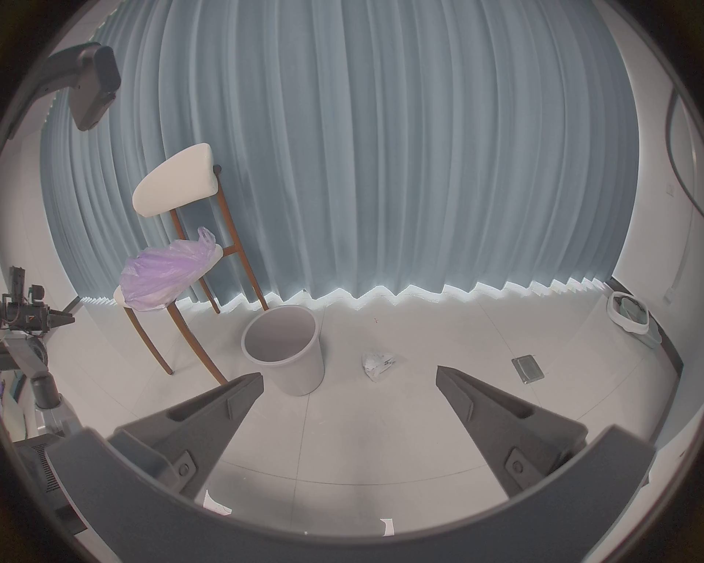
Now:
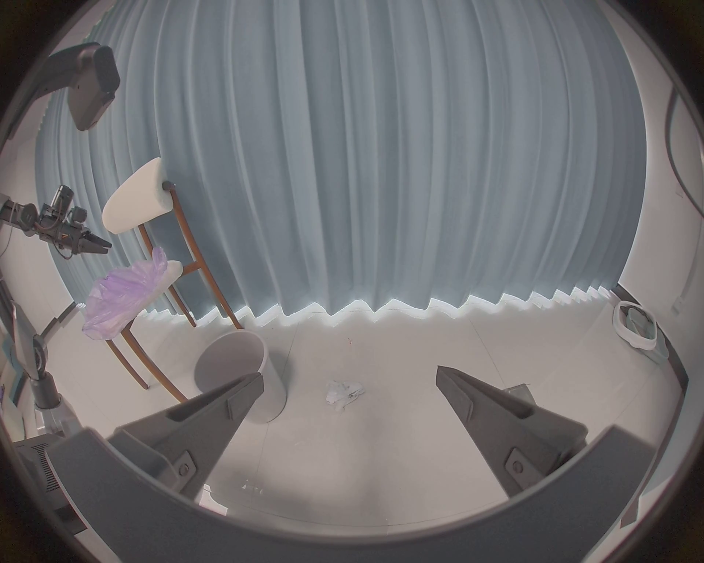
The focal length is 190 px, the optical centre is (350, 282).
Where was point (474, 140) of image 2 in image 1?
[485, 148]
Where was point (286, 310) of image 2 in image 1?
[314, 294]
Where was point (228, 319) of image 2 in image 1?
[256, 303]
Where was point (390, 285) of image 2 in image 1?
[409, 272]
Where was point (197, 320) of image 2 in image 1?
[221, 306]
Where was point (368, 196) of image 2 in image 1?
[396, 192]
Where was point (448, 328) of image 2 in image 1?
[460, 310]
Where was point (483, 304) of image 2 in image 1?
[489, 290]
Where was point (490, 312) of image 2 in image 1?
[496, 297]
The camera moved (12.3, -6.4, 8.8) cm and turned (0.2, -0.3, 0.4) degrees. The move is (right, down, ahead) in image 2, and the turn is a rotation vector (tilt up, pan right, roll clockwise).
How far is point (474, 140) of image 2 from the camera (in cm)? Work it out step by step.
In image 1: (485, 148)
Lens distortion: too large to triangulate
Depth ≈ 47.4 cm
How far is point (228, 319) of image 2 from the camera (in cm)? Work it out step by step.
In image 1: (256, 303)
Lens distortion: too large to triangulate
Depth ≈ 91.8 cm
